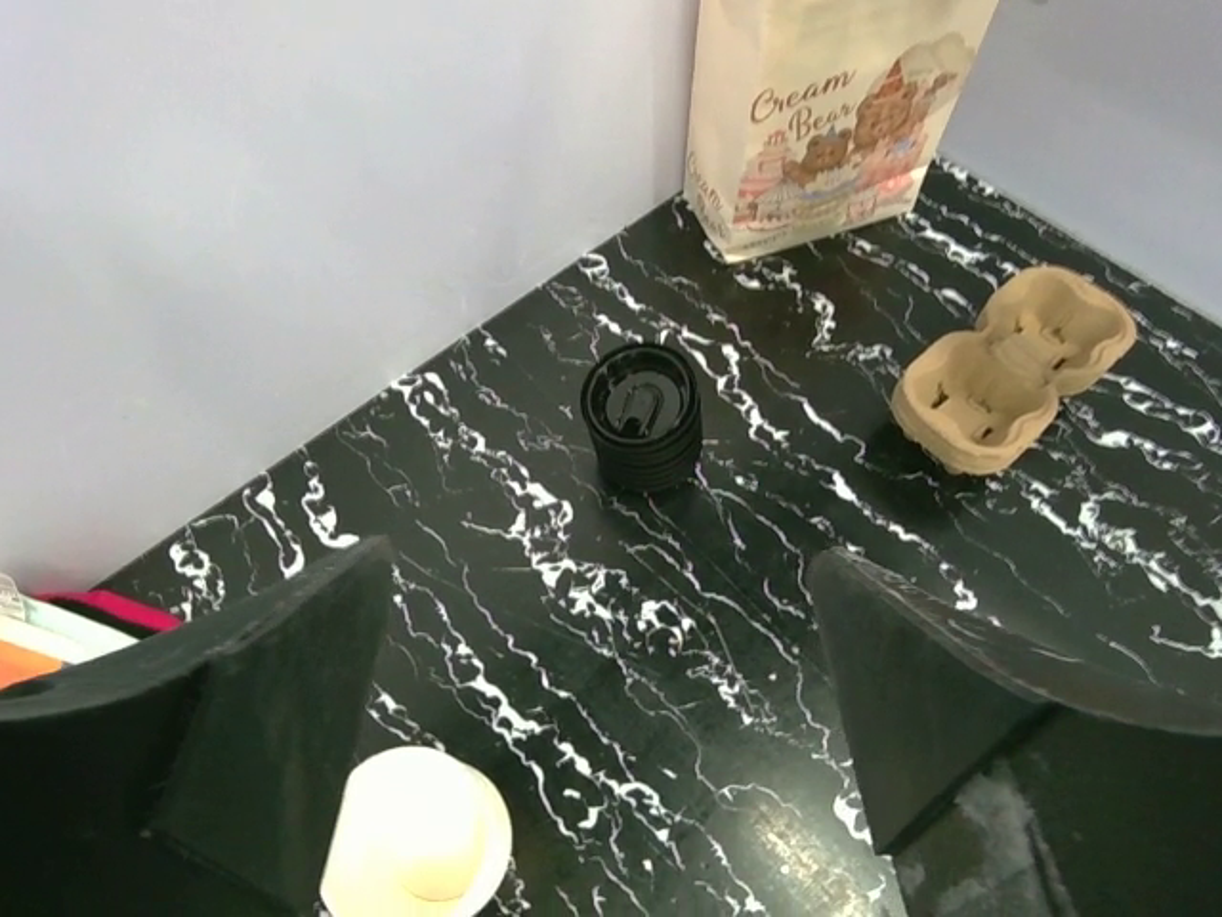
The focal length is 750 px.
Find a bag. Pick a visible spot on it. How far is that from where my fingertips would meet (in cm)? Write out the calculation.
Where the fingertips would meet: pixel (604, 562), depth: about 14.9 cm
Bag: pixel (831, 115), depth: about 60.5 cm
Ahead = object depth - fingertip depth = 60.5 - 14.9 = 45.6 cm
Right of the fingertips: about 18.0 cm
Down from the fingertips: about -30.5 cm
Straight-line distance = sqrt(ahead^2 + right^2 + down^2) = sqrt(45.6^2 + 18.0^2 + (-30.5)^2) = 57.7 cm
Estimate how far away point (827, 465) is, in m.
0.63
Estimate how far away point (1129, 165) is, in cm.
70.3
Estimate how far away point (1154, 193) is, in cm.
70.1
